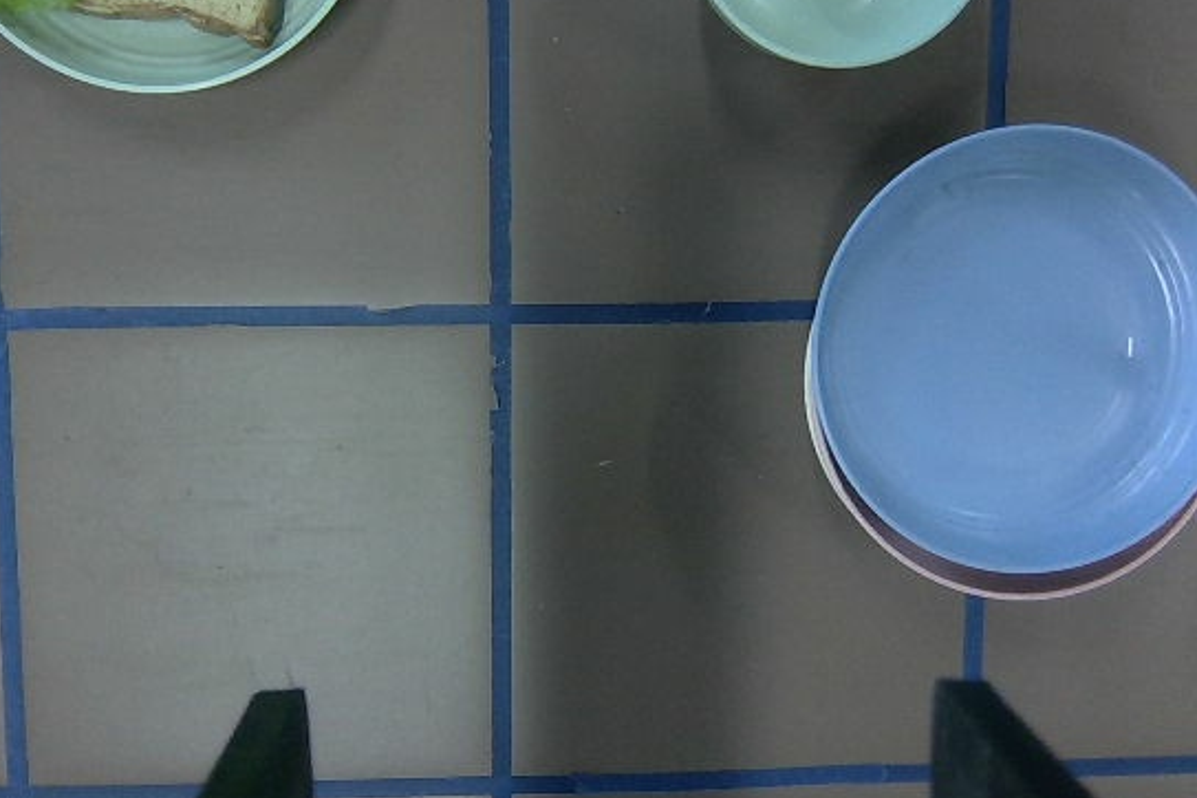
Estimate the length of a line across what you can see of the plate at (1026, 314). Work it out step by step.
Physical size ~ 21.1 cm
Opposite edges: (1023, 126), (1023, 572)
Apparent size = 572 - 126 = 446 px
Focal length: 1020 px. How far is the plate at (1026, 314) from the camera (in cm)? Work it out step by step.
Depth = focal length * physical size / apparent size = 1020 * 21.1 / 446 = 48.3 cm
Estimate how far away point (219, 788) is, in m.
0.119
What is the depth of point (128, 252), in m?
0.489
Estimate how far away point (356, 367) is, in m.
0.498
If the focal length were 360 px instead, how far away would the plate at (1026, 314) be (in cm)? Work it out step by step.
Depth = focal length * physical size / apparent size = 360 * 21.1 / 446 = 17.0 cm
